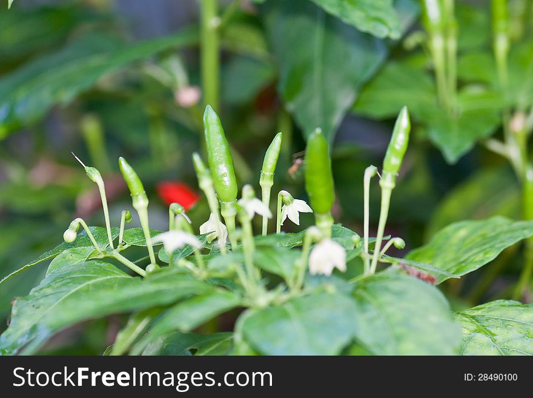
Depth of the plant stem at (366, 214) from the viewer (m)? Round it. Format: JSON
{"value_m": 0.27}
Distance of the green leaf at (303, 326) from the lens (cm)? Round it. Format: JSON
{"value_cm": 22}
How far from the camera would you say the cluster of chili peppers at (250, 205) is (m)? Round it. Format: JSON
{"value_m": 0.25}
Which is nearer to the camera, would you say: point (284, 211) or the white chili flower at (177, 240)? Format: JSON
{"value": "white chili flower at (177, 240)"}
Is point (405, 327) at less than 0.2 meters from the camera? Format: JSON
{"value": false}
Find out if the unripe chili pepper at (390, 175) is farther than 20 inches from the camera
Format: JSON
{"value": false}
